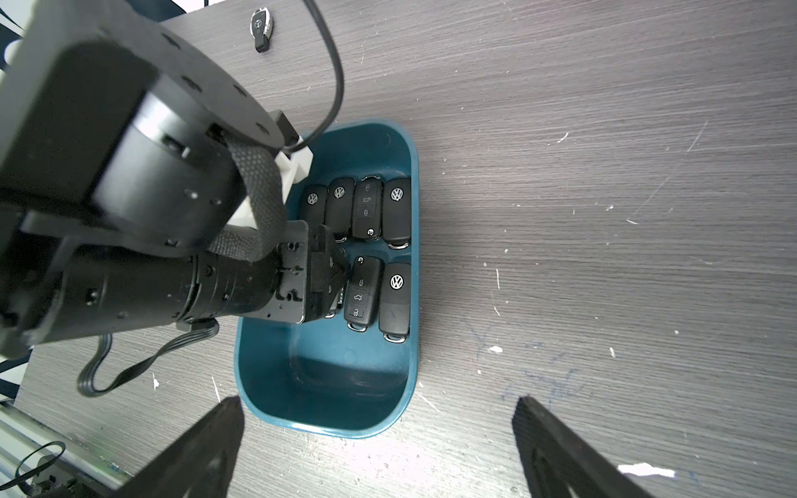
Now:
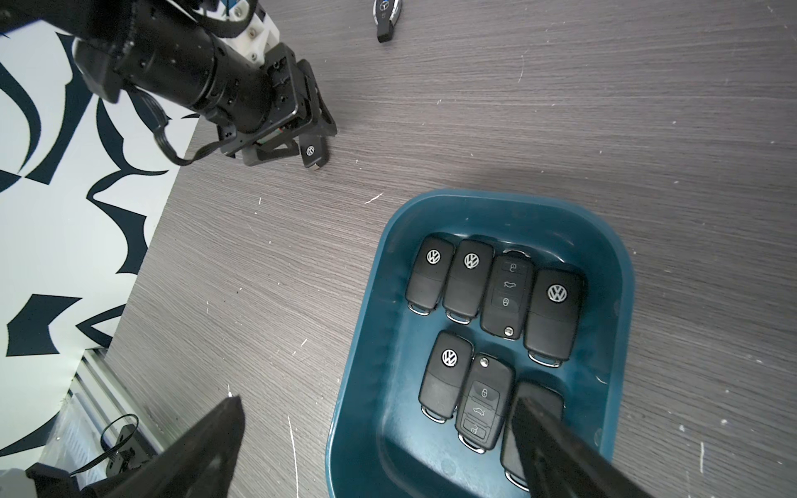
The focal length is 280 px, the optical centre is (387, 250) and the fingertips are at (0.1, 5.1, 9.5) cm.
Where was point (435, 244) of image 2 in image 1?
[312, 189]
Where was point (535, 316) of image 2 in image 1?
[386, 215]
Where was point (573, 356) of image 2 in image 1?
[412, 233]
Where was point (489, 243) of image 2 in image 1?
[353, 179]
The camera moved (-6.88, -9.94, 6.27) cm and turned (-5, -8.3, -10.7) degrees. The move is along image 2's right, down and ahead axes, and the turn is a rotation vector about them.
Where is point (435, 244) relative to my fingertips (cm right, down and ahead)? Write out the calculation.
In image 1: (312, 189)
Lens distortion: small
Without the rotation = (312, 189) rotated by (5, 8.3, 10.7) degrees = (367, 156)
Parallax in y = 156 - 244 = -88 px
Pixels from centre = 156 - 250 = -94 px
Depth = (focal length × move down - pixels from centre × move ahead) / parallax = (280 × (-9.94) - (-94) × 6.27) / (-88) = (-2783.2 - (-589.38)) / (-88) = -2193.82 / (-88) = 24.9 cm
Right of the camera = (x - centre x) × depth / focal length = (435 - 387) × 24.9 / 280 = 4.3 cm
Down from the camera = (y - centre y) × depth / focal length = (244 - 250) × 24.9 / 280 = -0.5 cm
From the fingertips = (right, down, depth) - fingertips = (4.3, -0.5, 24.9) - (0.1, 5.1, 9.5) = (4.2, -5.6, 15.4) cm
Is that point where the fingertips would close? no
